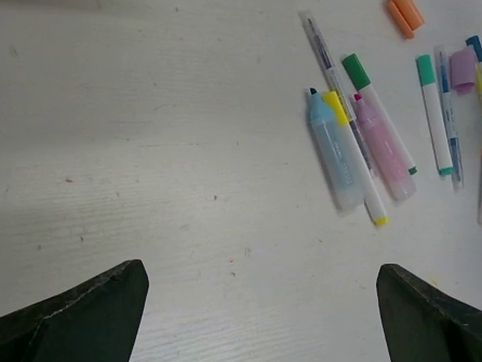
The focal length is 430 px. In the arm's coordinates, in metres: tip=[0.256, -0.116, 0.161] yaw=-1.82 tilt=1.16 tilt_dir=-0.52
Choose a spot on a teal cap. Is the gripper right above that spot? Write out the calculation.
Teal cap: pixel (426, 71)
Spot straight below the gripper: (149, 287)
Offset right in the picture: about 0.256 m
Offset up in the picture: about 0.221 m
Picture right, in the arm's axes = (cos(yaw), sin(yaw)) = (cos(-1.82), sin(-1.82)) = (-0.247, -0.969)
Picture up, in the arm's axes = (-sin(yaw), cos(yaw)) = (0.969, -0.247)
Move = offset right * picture right + offset up * picture up = 0.256 * (-0.247, -0.969) + 0.221 * (0.969, -0.247) = (0.151, -0.303) m
New position = tip + move = (0.256, -0.116) + (0.151, -0.303) = (0.407, -0.419) m
Length of the move = sqrt(0.151^2 + (-0.303)^2) = 0.339 m
Lined up (within 0.02 m)? 0.339 >= 0.02, so no
